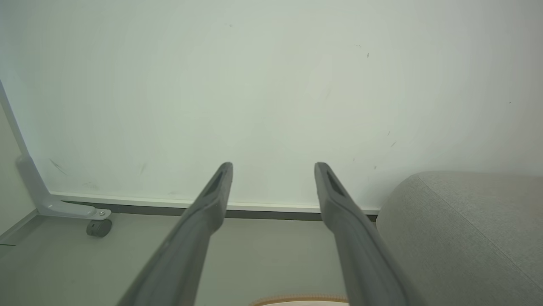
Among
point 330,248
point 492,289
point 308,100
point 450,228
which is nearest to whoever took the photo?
point 492,289

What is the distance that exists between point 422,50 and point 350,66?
0.201 meters

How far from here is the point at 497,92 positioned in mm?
604

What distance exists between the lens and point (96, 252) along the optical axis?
1.821ft

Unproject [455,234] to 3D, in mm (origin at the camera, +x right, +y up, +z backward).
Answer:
(391, -157, -421)

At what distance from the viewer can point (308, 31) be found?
489 millimetres

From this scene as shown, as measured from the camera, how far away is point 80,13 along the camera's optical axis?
1.385 ft

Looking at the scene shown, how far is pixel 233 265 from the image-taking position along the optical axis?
23.38 inches

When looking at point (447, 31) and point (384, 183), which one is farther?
point (384, 183)

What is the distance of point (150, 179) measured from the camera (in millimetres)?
639

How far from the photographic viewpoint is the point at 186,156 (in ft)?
2.011

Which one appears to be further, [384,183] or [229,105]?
[384,183]

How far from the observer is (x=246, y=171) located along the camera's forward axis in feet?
2.164

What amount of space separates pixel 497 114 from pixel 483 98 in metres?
0.098

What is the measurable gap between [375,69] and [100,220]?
0.904 m

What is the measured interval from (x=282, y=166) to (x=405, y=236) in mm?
390

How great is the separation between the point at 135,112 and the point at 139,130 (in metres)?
0.051

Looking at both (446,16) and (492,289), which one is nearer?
(492,289)

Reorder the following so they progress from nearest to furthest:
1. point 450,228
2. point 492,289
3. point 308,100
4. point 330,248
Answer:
point 492,289 < point 450,228 < point 308,100 < point 330,248

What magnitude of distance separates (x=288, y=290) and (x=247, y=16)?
70.5cm

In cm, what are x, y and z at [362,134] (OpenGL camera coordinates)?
(28.1, 8.3, -63.7)

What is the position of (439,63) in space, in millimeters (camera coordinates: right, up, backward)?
(467, 274, -551)

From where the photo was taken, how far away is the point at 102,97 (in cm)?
51.1
